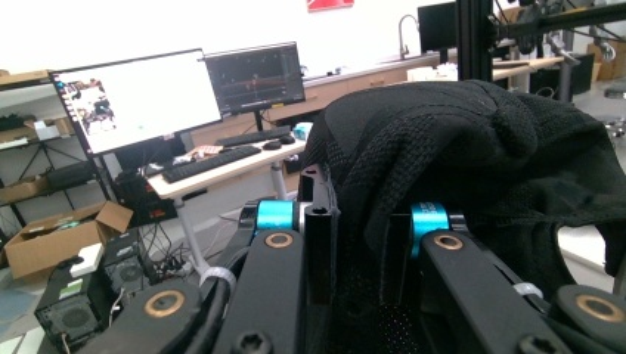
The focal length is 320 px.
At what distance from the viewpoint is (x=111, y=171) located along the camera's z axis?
2637mm

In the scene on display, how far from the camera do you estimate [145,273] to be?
4.745 ft

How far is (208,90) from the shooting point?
60.49 inches

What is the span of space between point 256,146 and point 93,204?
162.9 cm

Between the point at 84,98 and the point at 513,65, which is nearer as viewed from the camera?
the point at 84,98

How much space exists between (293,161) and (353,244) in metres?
2.554

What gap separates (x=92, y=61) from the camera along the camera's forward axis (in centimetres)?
236.0

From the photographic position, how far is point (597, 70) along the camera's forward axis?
382.8 centimetres

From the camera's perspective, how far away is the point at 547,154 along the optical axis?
0.102 metres

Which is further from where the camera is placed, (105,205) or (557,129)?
(105,205)

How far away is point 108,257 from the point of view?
1.439 metres

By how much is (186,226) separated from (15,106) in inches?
71.56

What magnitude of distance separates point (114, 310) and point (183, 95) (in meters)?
0.967

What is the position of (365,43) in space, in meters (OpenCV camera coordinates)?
(0.507, -1.302, 3.115)

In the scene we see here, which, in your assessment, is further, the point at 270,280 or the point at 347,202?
the point at 347,202

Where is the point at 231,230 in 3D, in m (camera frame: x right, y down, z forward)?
(-0.567, 0.371, 2.212)

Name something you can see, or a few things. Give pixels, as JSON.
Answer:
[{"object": "knit", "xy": [473, 170]}]

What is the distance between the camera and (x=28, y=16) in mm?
2170
